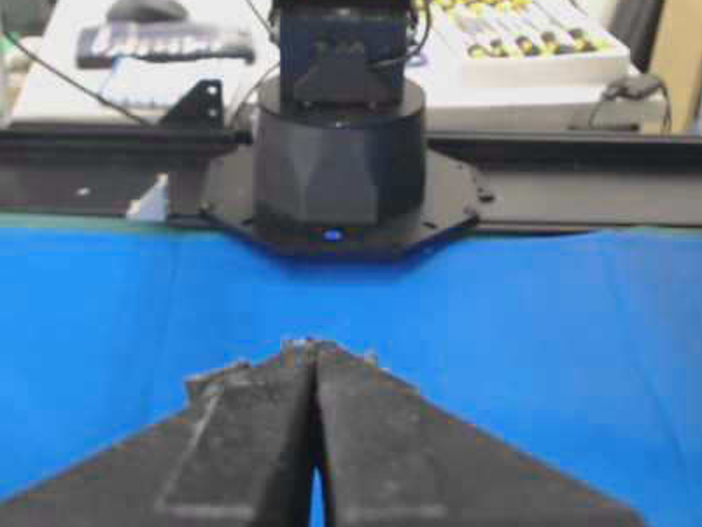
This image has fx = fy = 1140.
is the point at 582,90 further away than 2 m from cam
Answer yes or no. No
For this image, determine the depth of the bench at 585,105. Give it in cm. 113.7 cm
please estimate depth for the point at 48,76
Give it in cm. 120.2 cm
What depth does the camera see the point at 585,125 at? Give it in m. 1.145 m
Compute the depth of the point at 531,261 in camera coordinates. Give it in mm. 790 mm
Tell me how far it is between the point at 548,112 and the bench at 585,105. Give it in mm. 37 mm
